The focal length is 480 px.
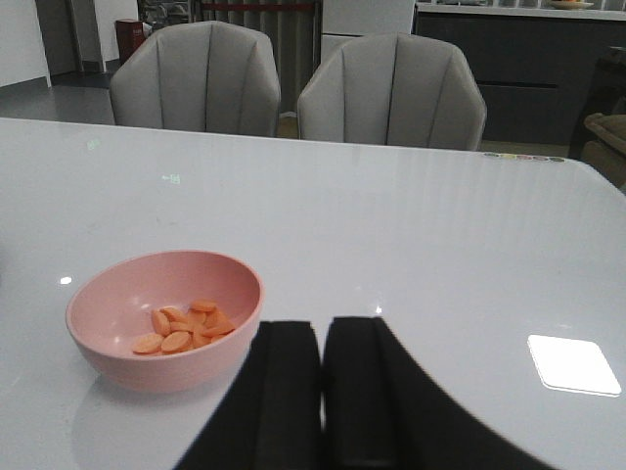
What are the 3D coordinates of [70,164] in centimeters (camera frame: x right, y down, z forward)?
(-37.2, -9.1, 75.4)

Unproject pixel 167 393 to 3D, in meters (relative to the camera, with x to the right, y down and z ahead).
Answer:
(-0.101, 0.119, 0.342)

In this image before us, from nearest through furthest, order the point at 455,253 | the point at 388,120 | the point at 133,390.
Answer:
the point at 133,390 < the point at 455,253 < the point at 388,120

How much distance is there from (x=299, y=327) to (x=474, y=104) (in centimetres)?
115.1

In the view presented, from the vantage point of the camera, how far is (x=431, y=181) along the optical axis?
732 mm

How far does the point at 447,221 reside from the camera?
0.607m

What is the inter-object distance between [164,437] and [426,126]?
108.4 centimetres

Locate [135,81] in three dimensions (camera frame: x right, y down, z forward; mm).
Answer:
(-467, -378, 1294)

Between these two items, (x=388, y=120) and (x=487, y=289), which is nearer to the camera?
(x=487, y=289)

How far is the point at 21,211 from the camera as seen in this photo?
602 millimetres

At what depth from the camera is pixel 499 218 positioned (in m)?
0.622

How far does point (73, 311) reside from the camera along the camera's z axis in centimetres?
33.2

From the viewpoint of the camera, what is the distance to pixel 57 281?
0.462m

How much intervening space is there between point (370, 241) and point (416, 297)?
114 mm

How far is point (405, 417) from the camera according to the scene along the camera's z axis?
79 mm

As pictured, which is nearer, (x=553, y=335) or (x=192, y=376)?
(x=192, y=376)

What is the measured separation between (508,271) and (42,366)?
434mm

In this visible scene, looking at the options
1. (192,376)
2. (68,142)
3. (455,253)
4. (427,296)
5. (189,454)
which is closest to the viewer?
(189,454)

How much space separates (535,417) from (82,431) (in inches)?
11.83

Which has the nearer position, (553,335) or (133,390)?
(133,390)

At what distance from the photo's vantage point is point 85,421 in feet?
1.043

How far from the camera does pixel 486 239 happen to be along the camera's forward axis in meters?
0.567

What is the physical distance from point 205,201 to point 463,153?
0.474 metres
